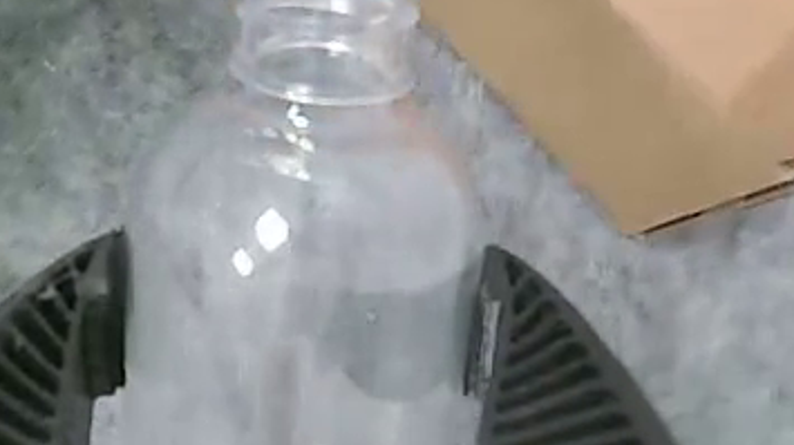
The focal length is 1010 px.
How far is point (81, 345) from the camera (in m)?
0.115
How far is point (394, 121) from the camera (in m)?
0.132
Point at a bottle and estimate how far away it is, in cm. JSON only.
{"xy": [300, 421], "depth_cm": 12.7}
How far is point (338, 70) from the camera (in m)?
0.128
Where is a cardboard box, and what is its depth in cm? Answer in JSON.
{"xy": [665, 54], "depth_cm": 17.5}
